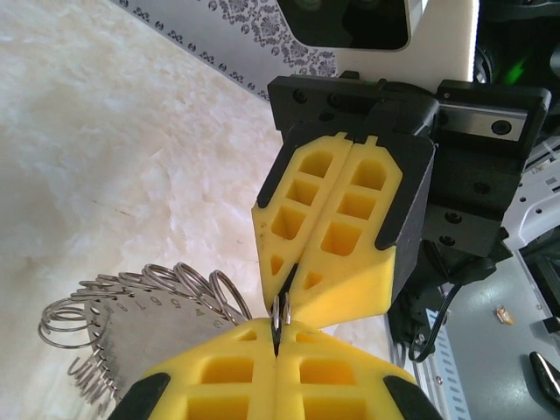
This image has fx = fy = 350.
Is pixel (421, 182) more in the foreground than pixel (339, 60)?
Yes.
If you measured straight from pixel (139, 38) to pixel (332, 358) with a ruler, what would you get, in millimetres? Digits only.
500
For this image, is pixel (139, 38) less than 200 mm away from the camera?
No.
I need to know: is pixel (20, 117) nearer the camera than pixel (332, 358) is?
No.
